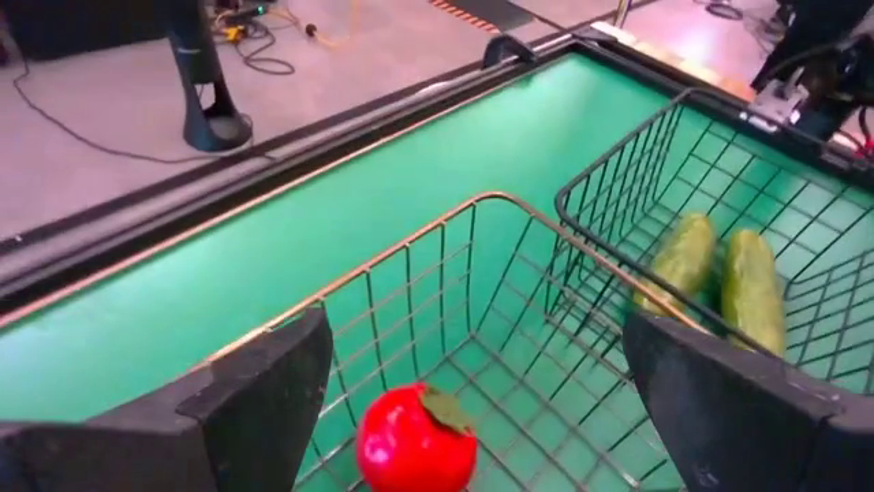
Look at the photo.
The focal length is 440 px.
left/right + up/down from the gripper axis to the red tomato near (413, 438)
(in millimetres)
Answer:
left by 25 mm; down by 118 mm
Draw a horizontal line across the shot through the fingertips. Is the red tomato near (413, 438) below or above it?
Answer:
below
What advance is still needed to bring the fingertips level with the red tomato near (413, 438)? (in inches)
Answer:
3.5 in
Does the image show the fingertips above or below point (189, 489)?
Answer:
above
